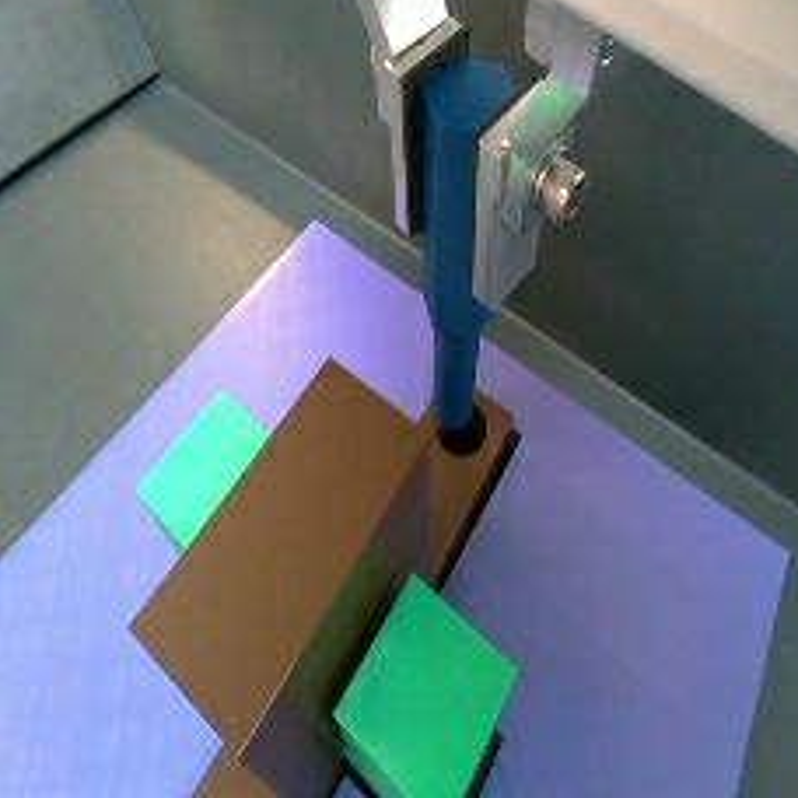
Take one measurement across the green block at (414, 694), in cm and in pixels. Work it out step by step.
Actual span ≈ 3.1 cm
Endpoints: (360, 664), (488, 737)
Span in the image = √((488 - 360)² + (737 - 664)²) = 147 px
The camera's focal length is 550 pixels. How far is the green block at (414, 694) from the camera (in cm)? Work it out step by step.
Distance from the camera = focal length · actual span / span in the image = 550 · 3.1 / 147 = 11.6 cm
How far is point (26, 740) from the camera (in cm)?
16.3
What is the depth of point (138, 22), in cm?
41.6
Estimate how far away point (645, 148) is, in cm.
24.7
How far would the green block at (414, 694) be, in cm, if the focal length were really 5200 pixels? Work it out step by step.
Distance from the camera = focal length · actual span / span in the image = 5200 · 3.1 / 147 = 109.7 cm
